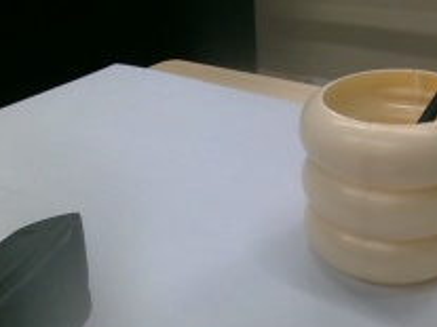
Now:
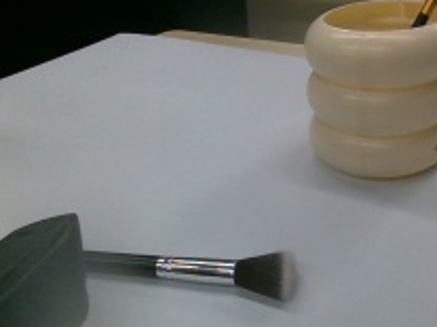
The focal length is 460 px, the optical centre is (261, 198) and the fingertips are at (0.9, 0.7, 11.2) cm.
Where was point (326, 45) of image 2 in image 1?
[324, 131]
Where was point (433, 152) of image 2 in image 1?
out of view
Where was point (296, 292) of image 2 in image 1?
out of view
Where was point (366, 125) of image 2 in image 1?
[369, 227]
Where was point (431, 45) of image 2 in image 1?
out of view
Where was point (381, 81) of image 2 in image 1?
[388, 182]
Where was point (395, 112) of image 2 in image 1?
[405, 215]
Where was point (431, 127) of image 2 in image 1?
out of view
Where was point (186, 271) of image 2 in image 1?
out of view
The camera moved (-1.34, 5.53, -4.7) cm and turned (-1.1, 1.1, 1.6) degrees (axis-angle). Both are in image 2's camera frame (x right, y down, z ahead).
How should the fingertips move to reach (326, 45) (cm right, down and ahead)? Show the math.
In image 1: (324, 131)
Lens distortion: small
Without the rotation = (324, 131) rotated by (1.1, -1.1, -1.6) degrees = (313, 121)
Parallax in y = 121 - 45 = 76 px
Pixels from centre = 121 - 198 = -77 px
Depth = (focal length * move down - pixels from centre * move ahead) / parallax = (460 * 5.53 - (-77) * (-4.7)) / 76 = (2543.8 - 361.9) / 76 = 2181.9 / 76 = 28.7 cm
Right of the camera = (x - centre x) * depth / focal length = (326 - 261) * 28.7 / 460 = 4.1 cm
Down from the camera = (y - centre y) * depth / focal length = (45 - 198) * 28.7 / 460 = -9.5 cm
From the fingertips = (right, down, depth) - fingertips = (4.1, -9.5, 28.7) - (0.9, 0.7, 11.2) = (3.2, -10.2, 17.5) cm
Would the fingertips close on that exact spot? no
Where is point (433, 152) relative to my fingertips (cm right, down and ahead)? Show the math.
In image 1: out of view, so can't triangulate
Depth by eye ≈ 30.2 cm
Right of the camera = (x - centre x) * depth / focal length = (433 - 261) * 30.2 / 460 = 11.3 cm
Down from the camera = (y - centre y) * depth / focal length = (152 - 198) * 30.2 / 460 = -3.0 cm
From the fingertips = (right, down, depth) - fingertips = (11.3, -3.0, 30.2) - (0.9, 0.7, 11.2) = (10.4, -3.7, 19.0) cm
Would the fingertips close on that exact spot? no
